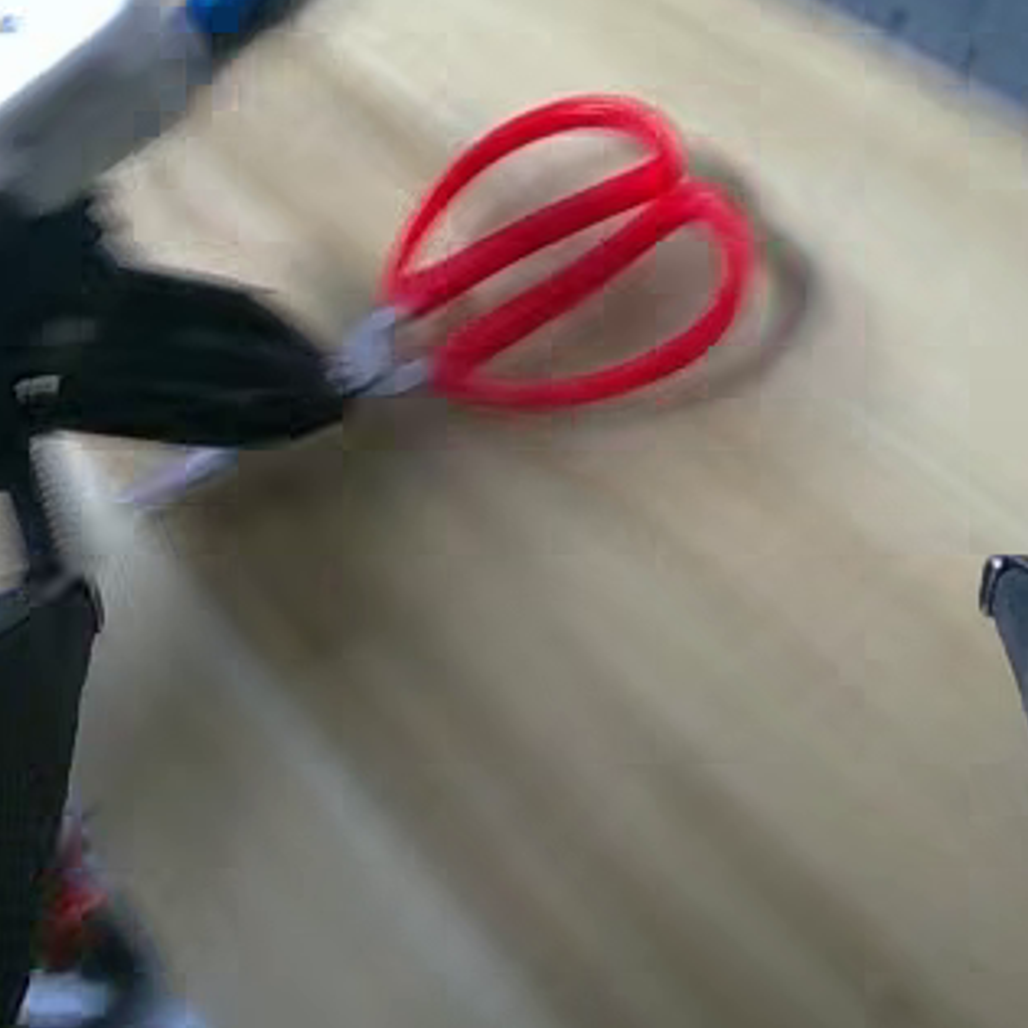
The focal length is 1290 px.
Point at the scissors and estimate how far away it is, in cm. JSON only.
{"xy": [660, 200], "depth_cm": 31.6}
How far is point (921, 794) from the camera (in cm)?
25.1
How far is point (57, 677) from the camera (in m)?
0.098
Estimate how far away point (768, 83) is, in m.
0.344
